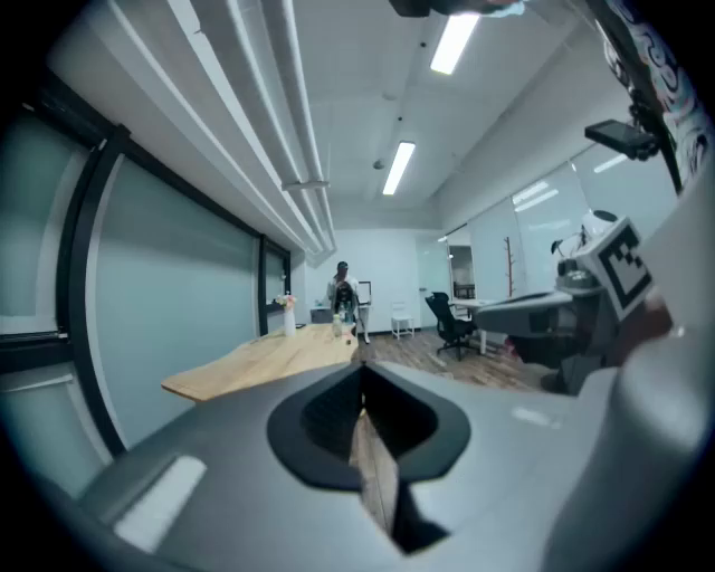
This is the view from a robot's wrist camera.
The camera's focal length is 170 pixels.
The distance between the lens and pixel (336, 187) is 3.757 m.
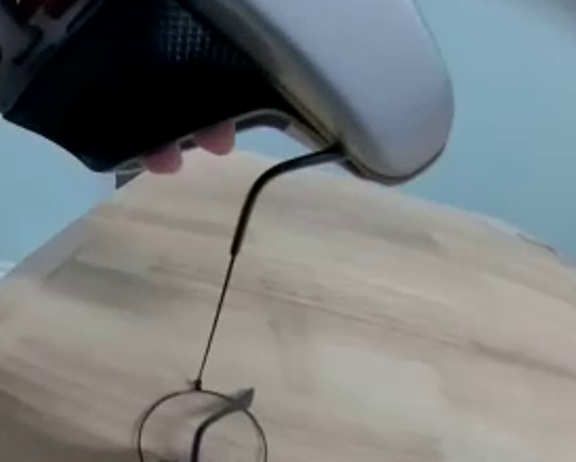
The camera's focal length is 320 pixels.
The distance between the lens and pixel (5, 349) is 0.118 m.
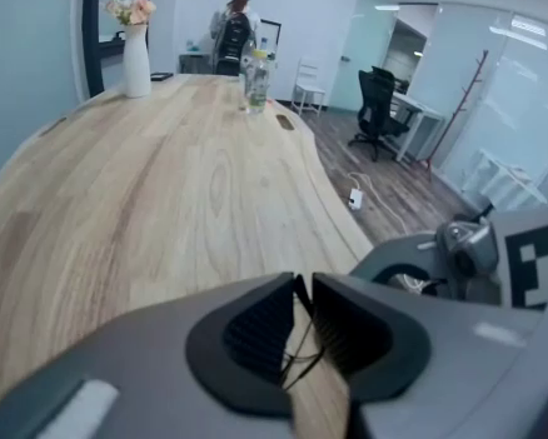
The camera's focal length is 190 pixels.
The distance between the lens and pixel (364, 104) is 1.877 m.
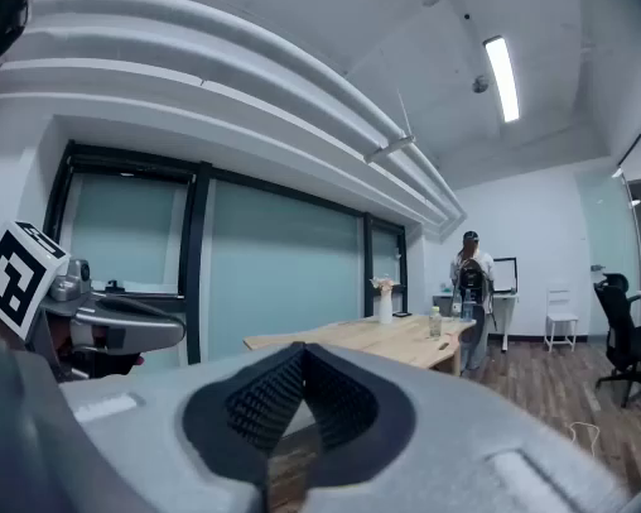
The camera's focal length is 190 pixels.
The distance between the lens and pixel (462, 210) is 2.981 m.
